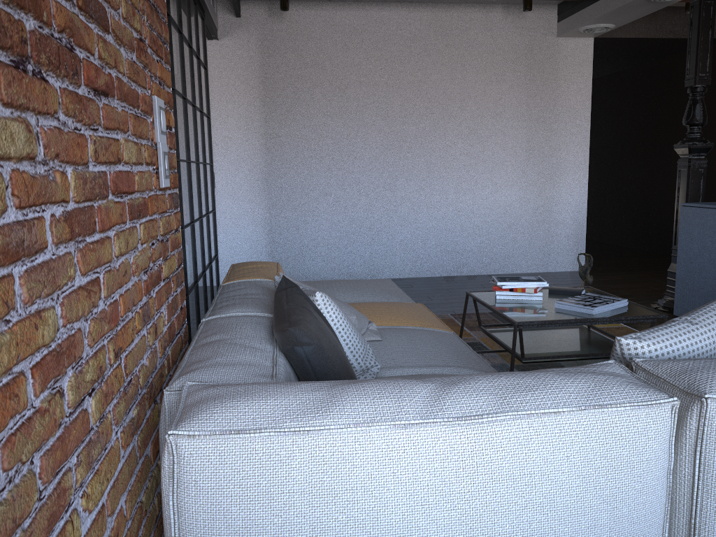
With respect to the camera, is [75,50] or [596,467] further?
[596,467]

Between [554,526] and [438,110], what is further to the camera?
[438,110]

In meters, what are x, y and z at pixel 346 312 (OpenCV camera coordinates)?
(-0.04, 0.15, 2.41)

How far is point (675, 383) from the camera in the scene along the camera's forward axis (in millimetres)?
1341

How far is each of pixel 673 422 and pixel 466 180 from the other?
5.32 meters

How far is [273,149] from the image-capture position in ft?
20.1

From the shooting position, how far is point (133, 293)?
4.68 ft

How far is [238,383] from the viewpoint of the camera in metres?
1.38

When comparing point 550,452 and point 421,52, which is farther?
point 421,52

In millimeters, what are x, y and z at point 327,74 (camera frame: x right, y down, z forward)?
(-298, -1940, 6074)

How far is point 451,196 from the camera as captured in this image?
6.42m

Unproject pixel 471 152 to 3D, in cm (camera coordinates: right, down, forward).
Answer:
(117, -124, 637)

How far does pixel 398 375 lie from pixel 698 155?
11.9 ft

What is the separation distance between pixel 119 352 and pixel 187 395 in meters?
0.17

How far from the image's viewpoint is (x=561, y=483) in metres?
1.21

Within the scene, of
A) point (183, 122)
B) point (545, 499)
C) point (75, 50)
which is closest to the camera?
point (75, 50)

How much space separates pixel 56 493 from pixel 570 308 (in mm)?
2644

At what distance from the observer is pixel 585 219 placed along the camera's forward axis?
6642 mm

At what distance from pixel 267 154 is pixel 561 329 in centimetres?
362

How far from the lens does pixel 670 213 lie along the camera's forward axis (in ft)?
25.0

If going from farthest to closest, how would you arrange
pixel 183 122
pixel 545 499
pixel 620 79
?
pixel 620 79 > pixel 183 122 > pixel 545 499

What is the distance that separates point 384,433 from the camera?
1189 millimetres

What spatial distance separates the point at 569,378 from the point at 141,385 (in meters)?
0.98
